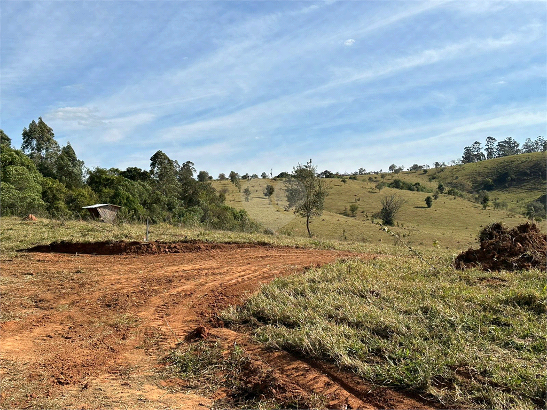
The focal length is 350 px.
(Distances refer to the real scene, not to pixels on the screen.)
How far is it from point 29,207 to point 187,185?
14293mm

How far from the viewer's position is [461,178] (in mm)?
74125

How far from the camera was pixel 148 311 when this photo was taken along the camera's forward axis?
15.2 ft

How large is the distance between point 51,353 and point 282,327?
231cm

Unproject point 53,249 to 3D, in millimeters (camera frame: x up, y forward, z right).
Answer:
(-1088, 8750, -5429)

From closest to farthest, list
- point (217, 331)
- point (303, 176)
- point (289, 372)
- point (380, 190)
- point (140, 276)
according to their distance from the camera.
point (289, 372), point (217, 331), point (140, 276), point (303, 176), point (380, 190)

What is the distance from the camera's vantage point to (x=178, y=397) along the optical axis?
2.76 meters

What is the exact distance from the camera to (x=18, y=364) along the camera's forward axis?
3.31 m

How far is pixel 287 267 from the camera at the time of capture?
7039 mm

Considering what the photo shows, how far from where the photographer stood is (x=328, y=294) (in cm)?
468

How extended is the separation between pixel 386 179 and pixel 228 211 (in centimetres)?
5000

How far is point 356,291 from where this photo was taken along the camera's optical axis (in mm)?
4762

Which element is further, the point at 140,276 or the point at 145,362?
the point at 140,276

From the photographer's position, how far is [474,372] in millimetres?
2713

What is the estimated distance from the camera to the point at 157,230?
11.3 metres

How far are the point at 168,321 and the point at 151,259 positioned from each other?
3.96 metres

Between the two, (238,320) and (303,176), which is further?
(303,176)

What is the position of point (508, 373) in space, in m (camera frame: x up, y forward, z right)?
(-1.26, 2.65, 1.76)

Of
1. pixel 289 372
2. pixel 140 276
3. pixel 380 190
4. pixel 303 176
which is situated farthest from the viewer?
pixel 380 190

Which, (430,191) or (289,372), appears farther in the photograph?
(430,191)

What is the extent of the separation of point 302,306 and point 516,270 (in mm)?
4028

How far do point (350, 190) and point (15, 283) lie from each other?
2227 inches

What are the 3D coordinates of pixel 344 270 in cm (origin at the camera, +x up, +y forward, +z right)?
(-113, 609, 123)
